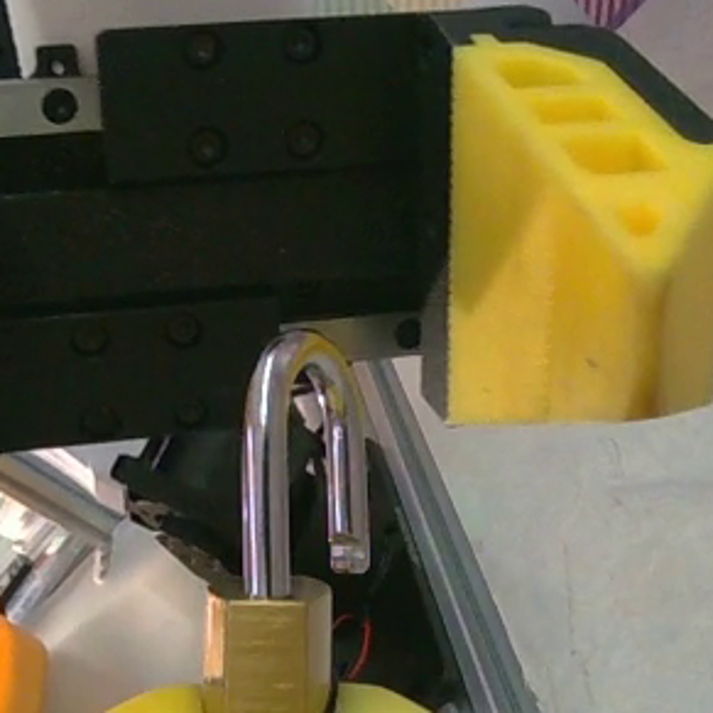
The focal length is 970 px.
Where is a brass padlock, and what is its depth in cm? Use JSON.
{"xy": [270, 630], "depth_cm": 7.8}
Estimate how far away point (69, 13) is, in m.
0.159
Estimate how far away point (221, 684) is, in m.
0.080
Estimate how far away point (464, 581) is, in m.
0.449
